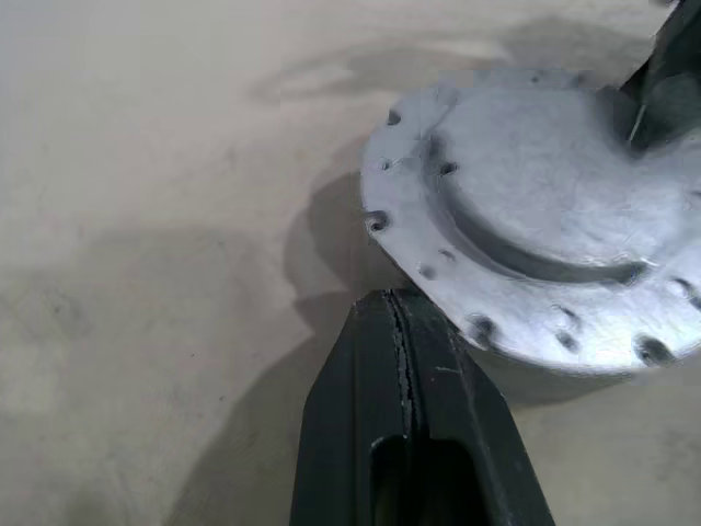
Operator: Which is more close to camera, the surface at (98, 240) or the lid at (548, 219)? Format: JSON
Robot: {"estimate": "lid at (548, 219)"}
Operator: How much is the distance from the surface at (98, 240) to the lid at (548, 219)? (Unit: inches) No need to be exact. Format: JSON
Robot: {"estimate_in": 5}
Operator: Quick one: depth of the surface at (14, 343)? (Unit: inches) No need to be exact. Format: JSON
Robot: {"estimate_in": 4}
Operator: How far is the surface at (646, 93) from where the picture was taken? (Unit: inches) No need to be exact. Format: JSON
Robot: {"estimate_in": 4}
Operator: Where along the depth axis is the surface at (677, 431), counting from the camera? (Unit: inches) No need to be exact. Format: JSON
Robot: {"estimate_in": 4}
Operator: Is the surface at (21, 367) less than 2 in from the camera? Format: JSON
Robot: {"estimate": false}
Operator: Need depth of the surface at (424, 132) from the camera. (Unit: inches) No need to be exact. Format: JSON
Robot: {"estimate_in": 5}
